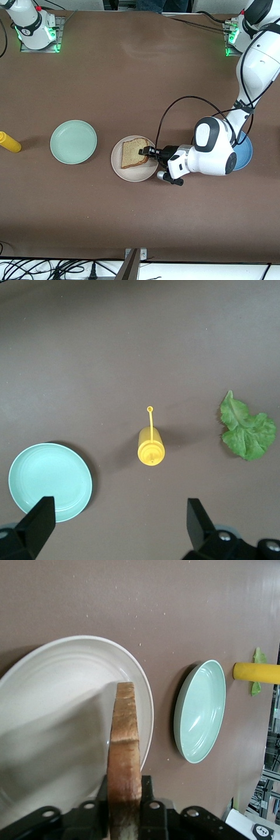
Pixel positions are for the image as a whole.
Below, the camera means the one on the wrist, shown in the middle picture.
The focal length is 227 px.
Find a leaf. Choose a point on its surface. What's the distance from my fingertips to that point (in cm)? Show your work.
Where the fingertips would meet: pixel (123, 503), depth: about 16.4 cm
Leaf: pixel (247, 433), depth: about 51.8 cm
Forward = object depth - fingertip depth = 51.8 - 16.4 = 35.4 cm
Right of the fingertips: about 26.3 cm
Down from the fingertips: about -3.2 cm
Straight-line distance = sqrt(forward^2 + right^2 + down^2) = sqrt(35.4^2 + 26.3^2 + (-3.2)^2) = 44.2 cm
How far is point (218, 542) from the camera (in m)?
0.100
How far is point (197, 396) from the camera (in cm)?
52.1
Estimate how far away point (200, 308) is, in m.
0.492
